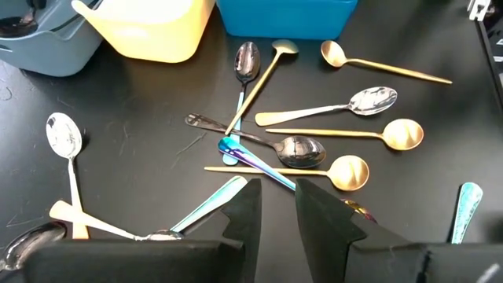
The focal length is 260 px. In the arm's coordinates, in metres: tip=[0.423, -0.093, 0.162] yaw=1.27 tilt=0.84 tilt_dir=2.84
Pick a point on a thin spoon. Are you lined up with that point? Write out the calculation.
Thin spoon: at (374, 99)
Where the gripper would land if lowered straight down: (264, 240)
Offset right in the image ≈ 0.134 m
Offset up in the image ≈ 0.155 m
Image right, in the arm's axes = (cos(yaw), sin(yaw)) = (cos(1.27), sin(1.27)) = (0.296, 0.955)
Image up, in the arm's axes = (-sin(yaw), cos(yaw)) = (-0.955, 0.296)
Move = offset right * image right + offset up * image up = 0.134 * (0.296, 0.955) + 0.155 * (-0.955, 0.296) = (-0.108, 0.174) m
Goal = tip + move = (0.423, -0.093) + (-0.108, 0.174) = (0.315, 0.081) m
Distance to move = sqrt((-0.108)^2 + 0.174^2) = 0.205 m
Lined up (within 0.02 m)? 0.205 >= 0.02, so no
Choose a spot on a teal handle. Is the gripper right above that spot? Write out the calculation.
Teal handle: at (221, 193)
Where the gripper would land if lowered straight down: (264, 240)
Offset right in the image ≈ -0.046 m
Offset up in the image ≈ 0.047 m
Image right, in the arm's axes = (cos(yaw), sin(yaw)) = (cos(1.27), sin(1.27)) = (0.296, 0.955)
Image up, in the arm's axes = (-sin(yaw), cos(yaw)) = (-0.955, 0.296)
Move = offset right * image right + offset up * image up = -0.046 * (0.296, 0.955) + 0.047 * (-0.955, 0.296) = (-0.059, -0.030) m
Goal = tip + move = (0.423, -0.093) + (-0.059, -0.030) = (0.364, -0.123) m
Distance to move = sqrt((-0.059)^2 + (-0.030)^2) = 0.066 m
Lined up (within 0.02 m)? 0.066 >= 0.02, so no
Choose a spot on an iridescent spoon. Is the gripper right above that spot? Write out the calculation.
Iridescent spoon: at (470, 195)
Where the gripper would land if lowered straight down: (264, 240)
Offset right in the image ≈ 0.216 m
Offset up in the image ≈ 0.042 m
Image right, in the arm's axes = (cos(yaw), sin(yaw)) = (cos(1.27), sin(1.27)) = (0.296, 0.955)
Image up, in the arm's axes = (-sin(yaw), cos(yaw)) = (-0.955, 0.296)
Move = offset right * image right + offset up * image up = 0.216 * (0.296, 0.955) + 0.042 * (-0.955, 0.296) = (0.024, 0.219) m
Goal = tip + move = (0.423, -0.093) + (0.024, 0.219) = (0.447, 0.126) m
Distance to move = sqrt(0.024^2 + 0.219^2) = 0.220 m
Lined up (within 0.02 m)? 0.220 >= 0.02, so no
